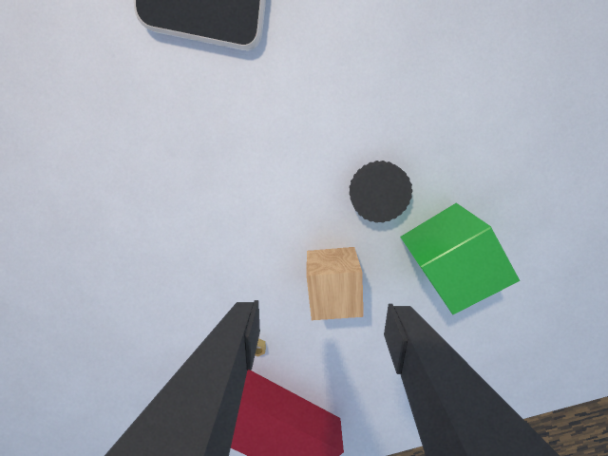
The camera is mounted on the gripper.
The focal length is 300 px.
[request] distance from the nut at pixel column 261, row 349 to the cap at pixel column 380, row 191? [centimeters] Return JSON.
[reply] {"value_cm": 16.9}
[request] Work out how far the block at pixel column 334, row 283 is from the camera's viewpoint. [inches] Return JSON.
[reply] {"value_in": 7.6}
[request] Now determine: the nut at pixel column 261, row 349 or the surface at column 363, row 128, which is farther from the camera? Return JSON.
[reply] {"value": "nut at pixel column 261, row 349"}
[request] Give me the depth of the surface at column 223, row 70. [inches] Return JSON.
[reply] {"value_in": 7.0}
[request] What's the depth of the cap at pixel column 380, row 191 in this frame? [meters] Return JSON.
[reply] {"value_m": 0.192}
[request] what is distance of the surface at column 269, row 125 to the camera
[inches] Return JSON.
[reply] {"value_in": 7.5}
